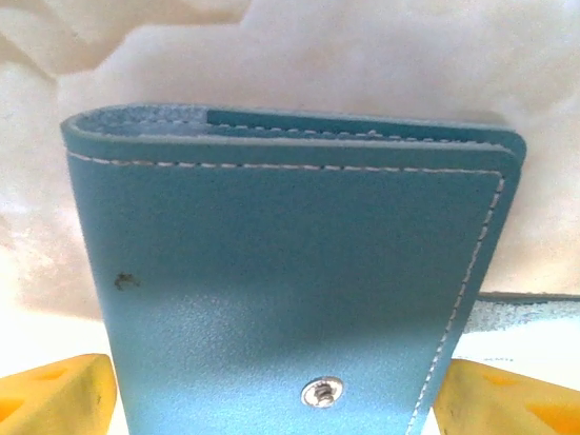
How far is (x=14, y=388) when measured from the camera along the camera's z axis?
7.1cm

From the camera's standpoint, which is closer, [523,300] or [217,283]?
[217,283]

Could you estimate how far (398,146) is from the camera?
2.44 inches

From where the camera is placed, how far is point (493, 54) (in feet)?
0.235

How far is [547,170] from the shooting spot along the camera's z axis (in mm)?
83

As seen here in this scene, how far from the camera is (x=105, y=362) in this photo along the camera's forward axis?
87mm

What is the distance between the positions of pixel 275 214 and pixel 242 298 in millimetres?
17

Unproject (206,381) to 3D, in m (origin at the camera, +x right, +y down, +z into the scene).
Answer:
(-0.016, 0.032, 0.080)

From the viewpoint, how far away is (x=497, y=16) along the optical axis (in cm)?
6.9

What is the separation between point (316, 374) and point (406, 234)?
34 millimetres

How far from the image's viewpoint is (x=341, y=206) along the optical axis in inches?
2.54

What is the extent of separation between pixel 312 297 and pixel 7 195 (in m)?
0.066

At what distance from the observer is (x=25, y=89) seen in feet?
0.236

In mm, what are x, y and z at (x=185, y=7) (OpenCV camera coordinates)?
(-17, -34, 67)

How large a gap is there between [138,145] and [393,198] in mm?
39

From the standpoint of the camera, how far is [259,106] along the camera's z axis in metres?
0.075

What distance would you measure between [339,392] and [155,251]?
0.159 ft

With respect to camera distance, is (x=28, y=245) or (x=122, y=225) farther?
(x=28, y=245)

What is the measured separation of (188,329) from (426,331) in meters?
0.045

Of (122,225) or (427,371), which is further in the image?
(427,371)

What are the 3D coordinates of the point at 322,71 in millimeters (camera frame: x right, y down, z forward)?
(6, -25, 72)
